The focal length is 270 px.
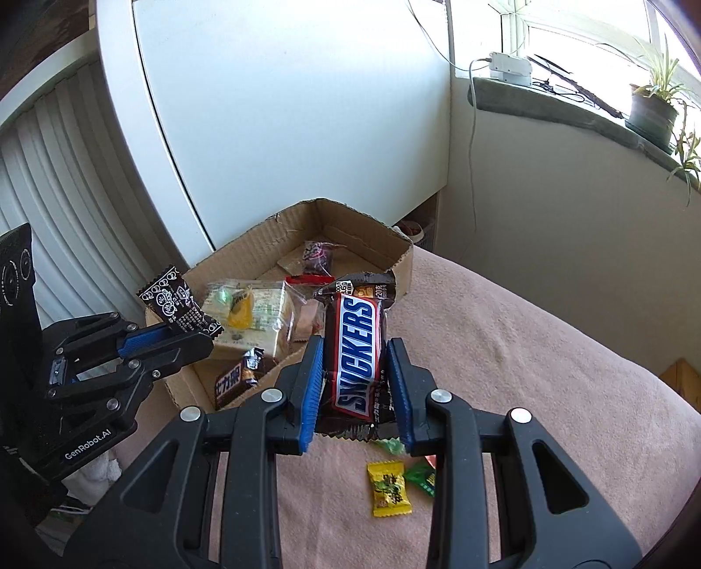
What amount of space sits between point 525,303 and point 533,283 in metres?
0.466

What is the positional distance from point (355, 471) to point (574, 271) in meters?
0.662

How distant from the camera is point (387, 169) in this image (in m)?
0.491

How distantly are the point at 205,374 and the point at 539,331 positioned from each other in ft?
1.145

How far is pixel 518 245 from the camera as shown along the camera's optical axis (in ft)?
1.974

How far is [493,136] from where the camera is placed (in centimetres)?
50.4

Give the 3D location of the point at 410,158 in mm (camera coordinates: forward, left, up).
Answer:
(527, -124, 253)

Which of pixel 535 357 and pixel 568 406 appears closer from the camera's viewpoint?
pixel 568 406

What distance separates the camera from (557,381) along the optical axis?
189 mm

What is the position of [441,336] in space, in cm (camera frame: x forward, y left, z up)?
(24.6, -8.6, -5.7)

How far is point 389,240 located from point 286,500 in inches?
10.33

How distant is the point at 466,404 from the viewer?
7.1 centimetres

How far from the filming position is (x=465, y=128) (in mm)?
546

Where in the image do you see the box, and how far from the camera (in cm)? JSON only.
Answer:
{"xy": [405, 263], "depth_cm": 25.0}

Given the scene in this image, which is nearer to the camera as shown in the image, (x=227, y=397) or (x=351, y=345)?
(x=351, y=345)

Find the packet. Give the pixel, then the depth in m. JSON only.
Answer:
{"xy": [178, 300], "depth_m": 0.124}

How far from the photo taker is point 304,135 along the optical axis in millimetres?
328

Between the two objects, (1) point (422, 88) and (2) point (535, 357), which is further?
(1) point (422, 88)

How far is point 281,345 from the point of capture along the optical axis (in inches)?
8.93
